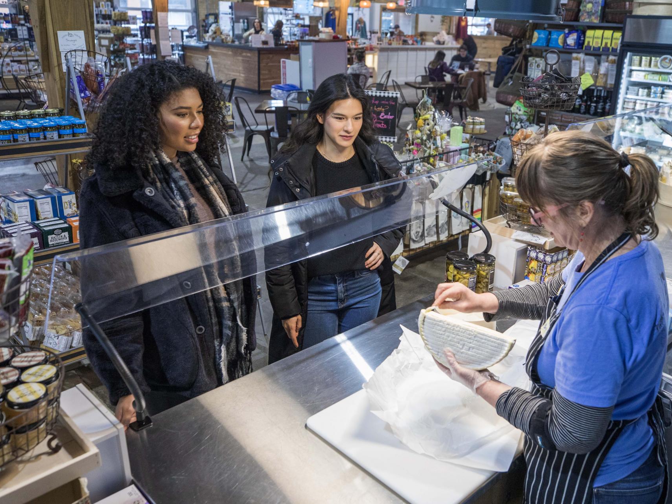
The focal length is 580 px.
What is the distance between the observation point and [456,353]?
1.43 m

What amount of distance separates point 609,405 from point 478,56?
21.1m

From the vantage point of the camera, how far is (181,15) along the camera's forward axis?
64.7 feet

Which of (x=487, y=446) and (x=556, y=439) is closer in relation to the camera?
(x=556, y=439)

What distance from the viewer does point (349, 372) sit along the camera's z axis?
1805mm

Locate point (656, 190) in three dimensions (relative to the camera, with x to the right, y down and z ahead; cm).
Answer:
(64, -12, 114)

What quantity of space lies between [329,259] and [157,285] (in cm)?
106

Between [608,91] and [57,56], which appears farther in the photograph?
[608,91]

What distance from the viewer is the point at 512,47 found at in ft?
31.3

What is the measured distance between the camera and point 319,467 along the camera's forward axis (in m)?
1.42

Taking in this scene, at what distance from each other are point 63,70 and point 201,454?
3.73 meters

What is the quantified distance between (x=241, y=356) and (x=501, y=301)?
0.93 meters

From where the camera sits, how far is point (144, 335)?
5.79ft

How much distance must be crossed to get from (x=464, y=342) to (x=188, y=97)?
1.16 metres

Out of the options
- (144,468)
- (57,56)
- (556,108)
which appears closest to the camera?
(144,468)

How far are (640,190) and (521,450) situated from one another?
0.72 metres

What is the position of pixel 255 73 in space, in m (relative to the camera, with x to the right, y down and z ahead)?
(-2.06, -4.59, 14.81)

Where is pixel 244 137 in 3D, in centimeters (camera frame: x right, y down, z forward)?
(-141, -176, 891)

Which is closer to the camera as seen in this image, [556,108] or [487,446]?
[487,446]

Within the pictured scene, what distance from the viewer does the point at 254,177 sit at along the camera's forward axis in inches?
309

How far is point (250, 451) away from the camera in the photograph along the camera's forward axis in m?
1.47

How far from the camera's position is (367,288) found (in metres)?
2.47

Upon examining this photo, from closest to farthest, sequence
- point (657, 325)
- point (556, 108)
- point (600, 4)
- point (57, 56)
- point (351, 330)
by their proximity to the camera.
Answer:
point (657, 325)
point (351, 330)
point (556, 108)
point (57, 56)
point (600, 4)
